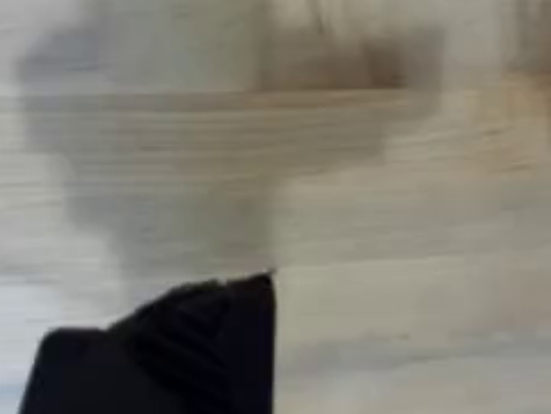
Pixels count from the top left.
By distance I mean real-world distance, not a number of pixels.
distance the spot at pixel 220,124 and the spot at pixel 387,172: Approx. 9.1 cm.
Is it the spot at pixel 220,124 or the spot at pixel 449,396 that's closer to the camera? The spot at pixel 220,124.
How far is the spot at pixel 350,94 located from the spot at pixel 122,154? Approx. 11.4 cm.
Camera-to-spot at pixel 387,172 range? Approx. 42.6 cm.
